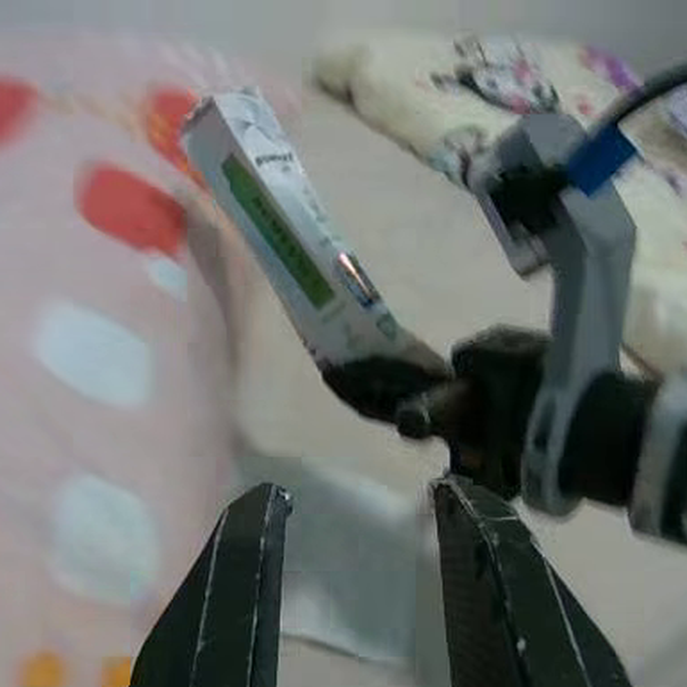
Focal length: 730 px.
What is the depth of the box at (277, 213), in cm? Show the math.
Real span ≈ 13.2 cm
Edge pixels: (201, 103), (378, 360)
Span in pixels = √((378 - 201)² + (360 - 103)²) = 312 px
Distance from the camera = focal length × real span / span in pixels = 730 × 13.2 / 312 = 30.9 cm
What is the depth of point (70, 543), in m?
0.207
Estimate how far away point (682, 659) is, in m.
0.381
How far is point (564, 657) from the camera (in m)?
0.072
